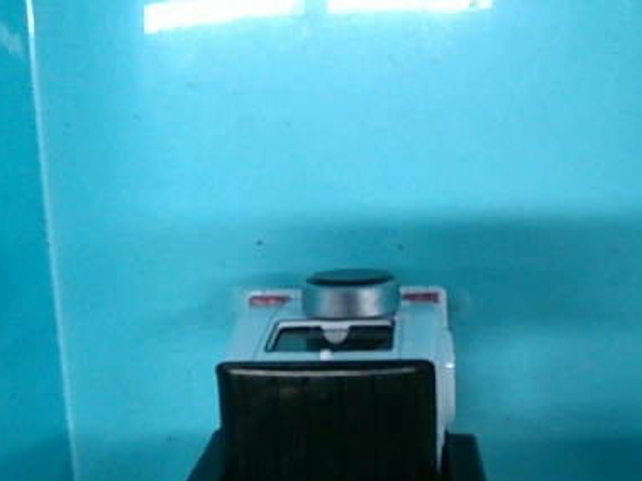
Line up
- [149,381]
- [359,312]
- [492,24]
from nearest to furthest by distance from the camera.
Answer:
[359,312] < [492,24] < [149,381]

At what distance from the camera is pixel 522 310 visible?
0.568 ft

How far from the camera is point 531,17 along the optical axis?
6.39 inches

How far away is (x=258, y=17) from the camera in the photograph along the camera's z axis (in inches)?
6.75

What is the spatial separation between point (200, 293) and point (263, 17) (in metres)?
0.076

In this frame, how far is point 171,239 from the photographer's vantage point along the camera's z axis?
7.21 inches

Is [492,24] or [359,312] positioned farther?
[492,24]

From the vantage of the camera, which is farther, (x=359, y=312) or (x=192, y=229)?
(x=192, y=229)

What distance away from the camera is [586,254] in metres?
0.169

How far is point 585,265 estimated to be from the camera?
0.555 feet

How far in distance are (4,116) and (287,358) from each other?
0.321 feet

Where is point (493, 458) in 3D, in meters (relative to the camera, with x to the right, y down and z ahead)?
(0.048, 0.061, 0.180)

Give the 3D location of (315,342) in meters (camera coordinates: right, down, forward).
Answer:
(-0.001, 0.022, 0.140)

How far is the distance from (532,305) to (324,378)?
0.239 feet

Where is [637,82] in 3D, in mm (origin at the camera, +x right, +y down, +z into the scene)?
(82, -41, 161)

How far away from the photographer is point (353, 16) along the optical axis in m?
0.168

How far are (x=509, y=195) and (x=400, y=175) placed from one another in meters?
0.029

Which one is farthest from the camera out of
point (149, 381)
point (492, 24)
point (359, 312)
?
point (149, 381)

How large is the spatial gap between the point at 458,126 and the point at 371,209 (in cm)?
3.2

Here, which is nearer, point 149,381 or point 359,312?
point 359,312

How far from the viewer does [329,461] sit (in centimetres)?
13.0

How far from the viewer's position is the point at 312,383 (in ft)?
0.420

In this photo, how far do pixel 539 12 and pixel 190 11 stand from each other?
3.54 inches
